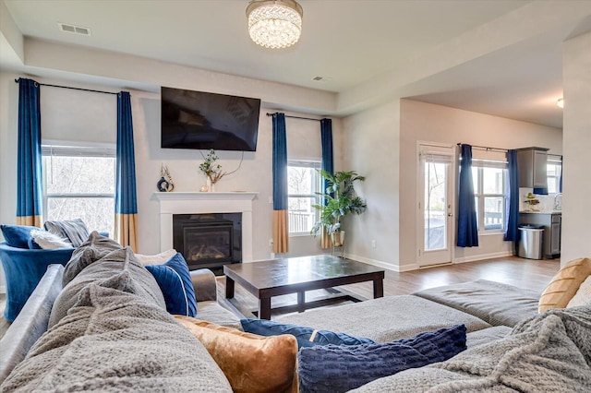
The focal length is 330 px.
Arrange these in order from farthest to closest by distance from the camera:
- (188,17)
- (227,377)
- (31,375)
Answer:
1. (188,17)
2. (227,377)
3. (31,375)

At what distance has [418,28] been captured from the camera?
11.5 ft

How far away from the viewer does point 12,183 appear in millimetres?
4016

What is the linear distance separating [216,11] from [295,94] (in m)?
2.34

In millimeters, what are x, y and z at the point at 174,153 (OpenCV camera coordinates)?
(-1806, -643, 4891)

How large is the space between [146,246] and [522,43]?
5135 mm

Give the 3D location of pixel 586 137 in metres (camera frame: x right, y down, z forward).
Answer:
(2.60, -0.52, 2.91)

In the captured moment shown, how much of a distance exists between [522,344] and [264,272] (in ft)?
8.44

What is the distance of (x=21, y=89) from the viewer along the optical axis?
12.9 ft

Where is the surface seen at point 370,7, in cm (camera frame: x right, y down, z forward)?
(73, -182, 315)

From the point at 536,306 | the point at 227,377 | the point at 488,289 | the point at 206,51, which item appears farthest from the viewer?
the point at 206,51

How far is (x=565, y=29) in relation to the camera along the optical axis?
2918 mm

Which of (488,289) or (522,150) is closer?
(488,289)

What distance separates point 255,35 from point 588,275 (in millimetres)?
2915

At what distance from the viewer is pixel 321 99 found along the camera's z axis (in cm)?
567

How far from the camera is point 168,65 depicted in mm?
4496

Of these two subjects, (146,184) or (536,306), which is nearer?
(536,306)

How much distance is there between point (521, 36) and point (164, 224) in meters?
4.78

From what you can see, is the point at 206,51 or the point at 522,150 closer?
the point at 206,51

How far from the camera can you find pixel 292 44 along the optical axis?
307 centimetres

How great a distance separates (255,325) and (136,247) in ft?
13.1

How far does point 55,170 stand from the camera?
428 cm

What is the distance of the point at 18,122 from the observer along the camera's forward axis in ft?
13.0
